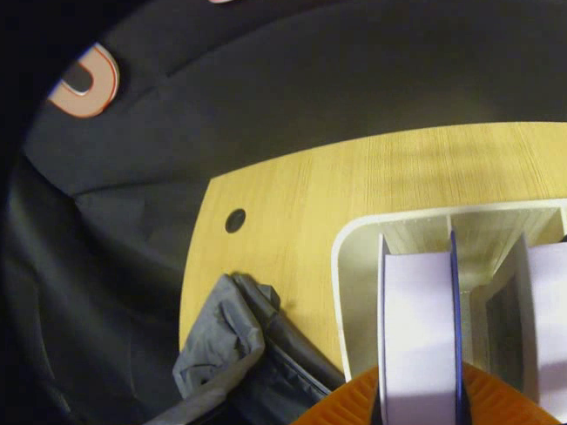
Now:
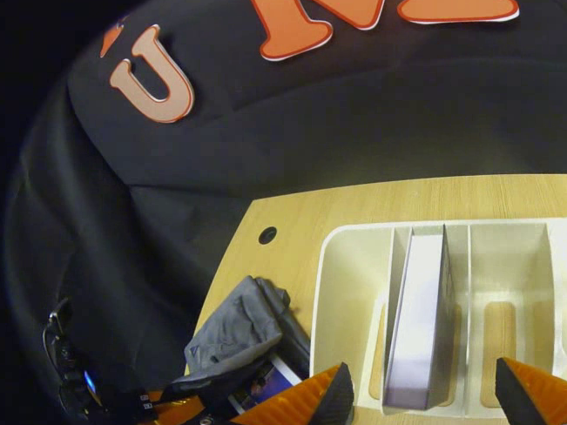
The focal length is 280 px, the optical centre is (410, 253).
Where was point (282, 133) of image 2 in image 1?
[241, 90]
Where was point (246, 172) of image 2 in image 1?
[199, 146]
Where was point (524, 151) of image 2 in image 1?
[549, 101]
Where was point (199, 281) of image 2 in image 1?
[170, 281]
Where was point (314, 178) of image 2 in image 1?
[285, 142]
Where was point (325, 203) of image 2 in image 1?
[301, 170]
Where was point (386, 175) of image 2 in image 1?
[377, 130]
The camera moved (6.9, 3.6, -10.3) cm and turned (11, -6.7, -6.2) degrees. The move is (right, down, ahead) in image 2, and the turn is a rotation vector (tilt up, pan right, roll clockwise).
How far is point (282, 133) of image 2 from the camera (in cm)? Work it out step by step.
Same point in image 1: (241, 90)
Lens distortion: too large to triangulate
Depth by eye: about 44.9 cm
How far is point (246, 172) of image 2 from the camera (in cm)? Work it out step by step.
Same point in image 1: (199, 146)
Lens distortion: too large to triangulate
Depth by eye: about 55.0 cm
